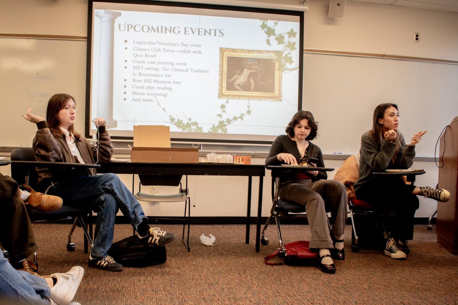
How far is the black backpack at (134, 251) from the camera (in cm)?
241.0
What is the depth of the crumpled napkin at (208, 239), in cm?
307.6
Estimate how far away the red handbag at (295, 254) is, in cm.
250.4
